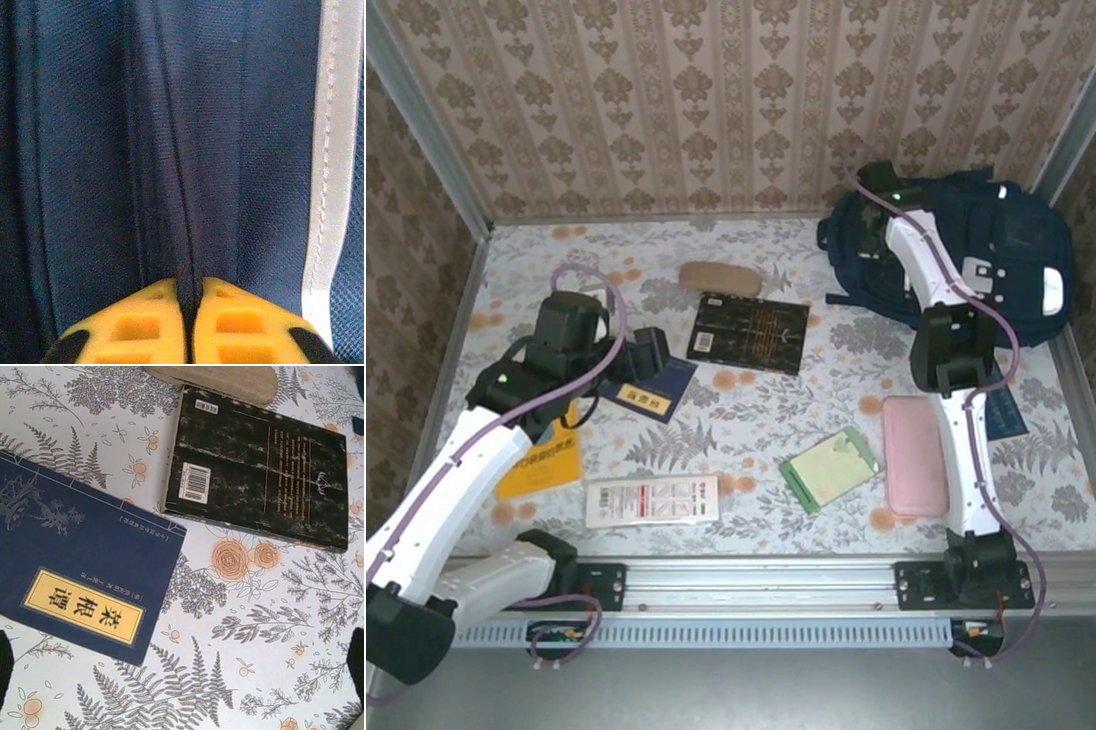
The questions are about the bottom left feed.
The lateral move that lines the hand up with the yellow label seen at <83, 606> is 0.075 m to the left.
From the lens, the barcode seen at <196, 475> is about 0.344 m away.
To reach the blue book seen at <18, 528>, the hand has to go left.
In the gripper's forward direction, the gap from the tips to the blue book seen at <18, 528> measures 0.183 m.
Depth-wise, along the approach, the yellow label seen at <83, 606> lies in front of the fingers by 0.153 m.
